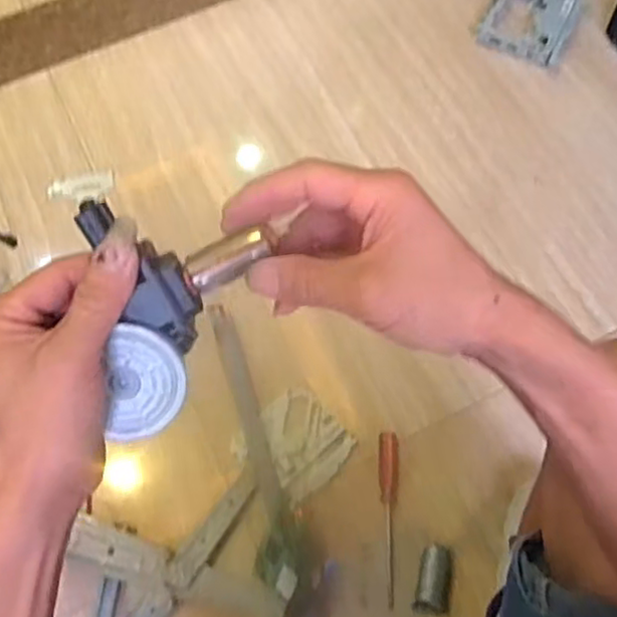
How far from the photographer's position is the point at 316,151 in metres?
0.995

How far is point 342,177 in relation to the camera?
0.311m

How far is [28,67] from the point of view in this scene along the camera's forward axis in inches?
41.64

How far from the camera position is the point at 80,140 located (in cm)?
101.3

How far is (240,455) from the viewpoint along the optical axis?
2.705ft

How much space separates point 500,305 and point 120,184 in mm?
777

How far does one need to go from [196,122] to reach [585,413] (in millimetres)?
813

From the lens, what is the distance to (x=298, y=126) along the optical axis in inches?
39.80

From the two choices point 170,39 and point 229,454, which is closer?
point 229,454

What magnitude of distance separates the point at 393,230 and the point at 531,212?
2.227ft

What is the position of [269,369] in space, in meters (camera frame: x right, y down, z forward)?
(-0.048, 0.076, 0.854)

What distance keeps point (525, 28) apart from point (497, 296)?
2.865 ft

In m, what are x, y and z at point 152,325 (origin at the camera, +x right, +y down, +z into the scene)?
(-0.076, 0.008, 0.331)

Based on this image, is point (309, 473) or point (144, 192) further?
point (144, 192)

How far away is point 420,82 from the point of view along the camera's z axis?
103.2 centimetres

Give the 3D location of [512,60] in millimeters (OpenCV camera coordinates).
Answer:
(314, -380, 1027)

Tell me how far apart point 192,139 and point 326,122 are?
0.201 metres

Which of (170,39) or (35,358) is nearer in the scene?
(35,358)

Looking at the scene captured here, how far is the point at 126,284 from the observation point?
314mm

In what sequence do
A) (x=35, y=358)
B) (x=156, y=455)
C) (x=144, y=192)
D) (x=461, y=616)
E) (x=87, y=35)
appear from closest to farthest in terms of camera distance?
(x=35, y=358)
(x=461, y=616)
(x=156, y=455)
(x=144, y=192)
(x=87, y=35)

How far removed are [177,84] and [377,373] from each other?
54.4cm

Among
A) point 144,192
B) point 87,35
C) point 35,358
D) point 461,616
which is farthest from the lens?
point 87,35

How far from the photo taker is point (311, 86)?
1038mm
